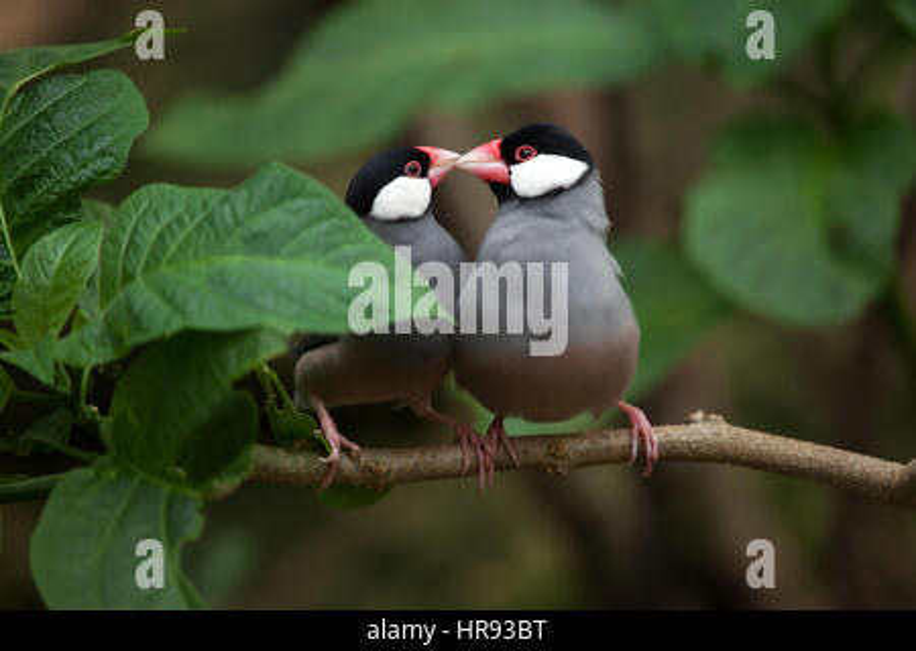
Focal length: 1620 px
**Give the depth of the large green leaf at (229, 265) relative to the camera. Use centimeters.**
46.4 centimeters or so.

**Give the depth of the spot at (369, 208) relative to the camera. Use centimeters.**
54.6 centimeters or so.

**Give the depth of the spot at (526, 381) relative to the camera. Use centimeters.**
55.3 centimeters or so.

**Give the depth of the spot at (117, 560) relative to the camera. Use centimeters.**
46.9 centimeters or so.

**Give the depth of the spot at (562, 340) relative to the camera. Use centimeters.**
55.2 centimeters or so.

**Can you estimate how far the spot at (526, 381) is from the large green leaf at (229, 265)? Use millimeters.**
Somewhere around 130 millimeters.

